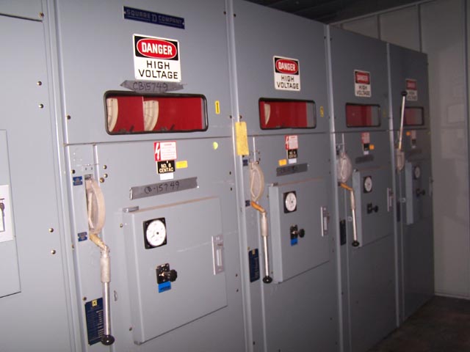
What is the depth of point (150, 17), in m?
2.101
